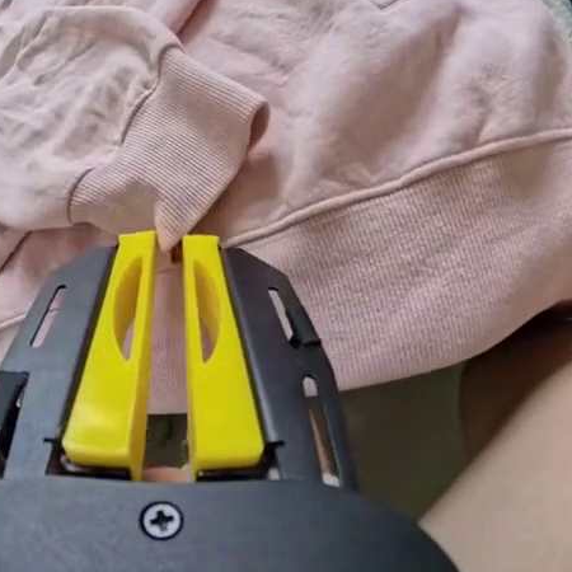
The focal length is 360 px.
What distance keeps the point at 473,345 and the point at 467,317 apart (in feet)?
0.047

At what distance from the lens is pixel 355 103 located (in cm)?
18.5

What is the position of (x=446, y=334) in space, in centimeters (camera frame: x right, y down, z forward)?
(8.1, 2.5, 17.7)

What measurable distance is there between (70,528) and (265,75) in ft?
0.854

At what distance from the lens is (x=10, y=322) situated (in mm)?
260

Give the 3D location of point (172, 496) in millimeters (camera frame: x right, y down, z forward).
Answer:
(-15, 33, 49)

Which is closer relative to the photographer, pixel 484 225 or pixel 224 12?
pixel 484 225

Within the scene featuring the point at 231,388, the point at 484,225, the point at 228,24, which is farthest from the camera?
the point at 228,24

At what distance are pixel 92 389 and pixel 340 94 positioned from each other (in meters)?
0.189

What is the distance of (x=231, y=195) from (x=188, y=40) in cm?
16.1

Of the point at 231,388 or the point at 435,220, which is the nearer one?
the point at 231,388

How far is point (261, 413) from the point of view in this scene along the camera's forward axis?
0.072 metres

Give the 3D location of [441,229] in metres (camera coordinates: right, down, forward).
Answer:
(0.081, -0.026, 0.180)

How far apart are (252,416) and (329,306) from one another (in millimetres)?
128

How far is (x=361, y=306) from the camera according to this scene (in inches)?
7.48

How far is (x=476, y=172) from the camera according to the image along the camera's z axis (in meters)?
0.175

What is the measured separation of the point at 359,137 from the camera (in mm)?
189

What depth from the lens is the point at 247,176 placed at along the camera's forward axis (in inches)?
8.53

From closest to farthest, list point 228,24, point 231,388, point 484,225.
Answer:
1. point 231,388
2. point 484,225
3. point 228,24

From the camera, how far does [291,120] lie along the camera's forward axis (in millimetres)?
213

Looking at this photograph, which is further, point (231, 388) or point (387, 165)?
point (387, 165)

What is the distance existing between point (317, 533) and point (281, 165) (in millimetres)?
194

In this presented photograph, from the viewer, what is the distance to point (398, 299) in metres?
0.185
